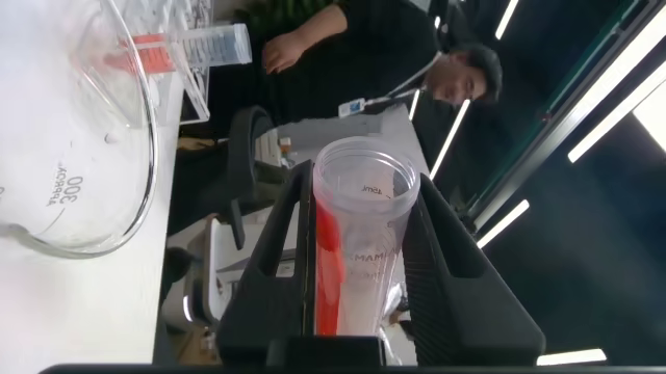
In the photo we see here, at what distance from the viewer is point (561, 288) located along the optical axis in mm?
3643

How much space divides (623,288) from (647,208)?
82.4cm

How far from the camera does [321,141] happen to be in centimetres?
371.4

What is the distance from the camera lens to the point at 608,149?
293.5 centimetres

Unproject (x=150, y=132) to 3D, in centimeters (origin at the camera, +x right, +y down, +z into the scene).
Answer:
(-15.1, -4.9, 28.3)

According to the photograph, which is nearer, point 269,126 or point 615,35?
point 269,126

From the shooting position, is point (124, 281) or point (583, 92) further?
point (583, 92)

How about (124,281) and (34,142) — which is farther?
(124,281)

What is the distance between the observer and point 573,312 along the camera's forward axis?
11.738 feet

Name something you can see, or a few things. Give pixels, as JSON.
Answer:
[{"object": "tube", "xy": [358, 249]}, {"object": "beaker", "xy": [72, 124]}]

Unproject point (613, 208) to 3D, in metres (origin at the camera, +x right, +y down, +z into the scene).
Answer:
(2.536, 0.159, 2.996)

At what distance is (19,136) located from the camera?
0.603 feet

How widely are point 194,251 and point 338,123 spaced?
215.5 centimetres

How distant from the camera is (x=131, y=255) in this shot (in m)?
0.28

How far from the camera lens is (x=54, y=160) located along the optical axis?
0.21 metres

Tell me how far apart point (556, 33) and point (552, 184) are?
4.783 ft

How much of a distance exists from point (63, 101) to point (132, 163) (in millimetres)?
84

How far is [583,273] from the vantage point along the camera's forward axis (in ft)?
11.09
